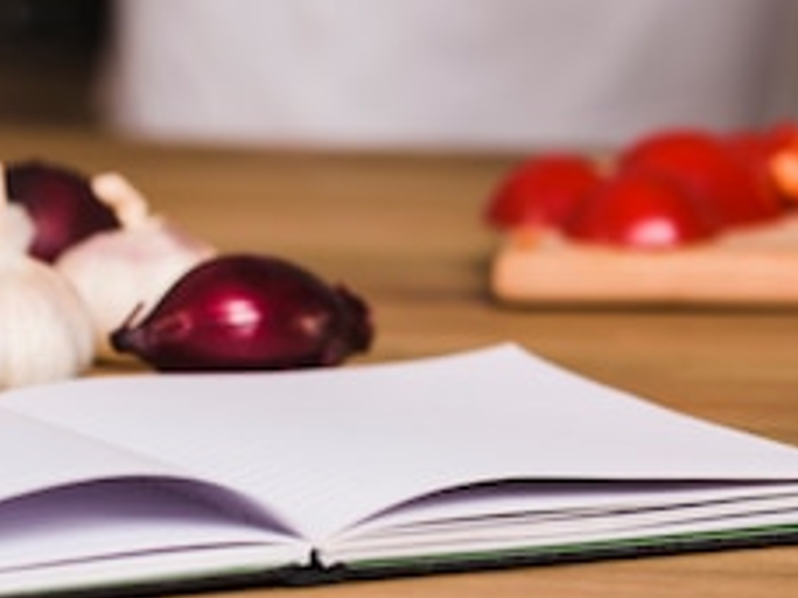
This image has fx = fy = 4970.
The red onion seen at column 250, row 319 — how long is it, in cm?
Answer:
5.9 centimetres
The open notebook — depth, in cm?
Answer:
100.1 centimetres
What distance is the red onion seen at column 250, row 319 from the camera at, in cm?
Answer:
113.3 centimetres
